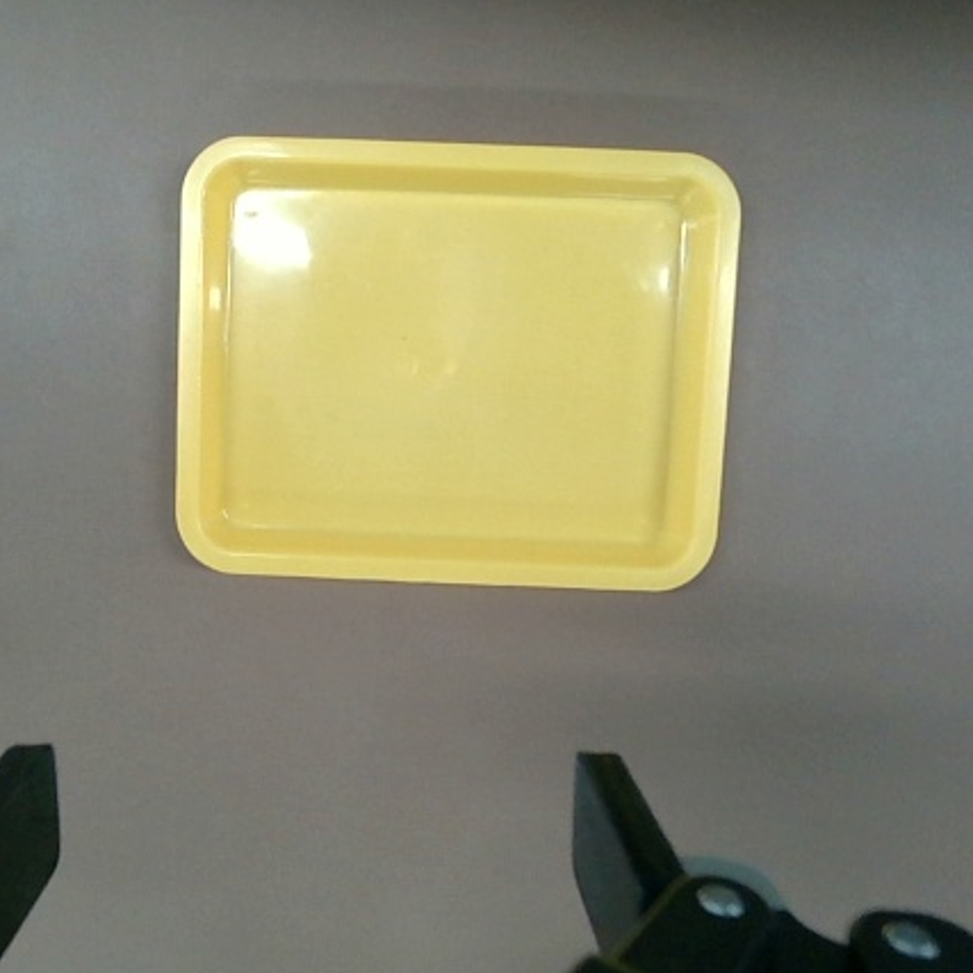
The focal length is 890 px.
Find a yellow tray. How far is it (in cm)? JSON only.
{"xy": [454, 356], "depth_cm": 56.3}
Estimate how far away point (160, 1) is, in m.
0.547
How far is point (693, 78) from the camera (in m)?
0.544
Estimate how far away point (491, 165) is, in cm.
53.5
